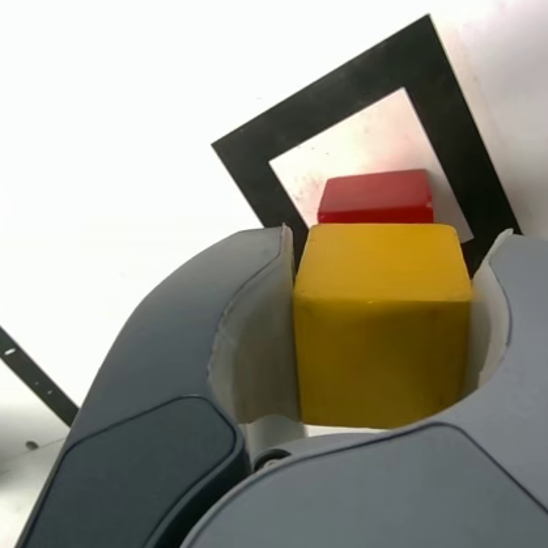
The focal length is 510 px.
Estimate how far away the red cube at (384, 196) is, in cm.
19.0
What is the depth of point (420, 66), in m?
0.187
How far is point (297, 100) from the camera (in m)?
0.200
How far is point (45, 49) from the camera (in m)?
0.206
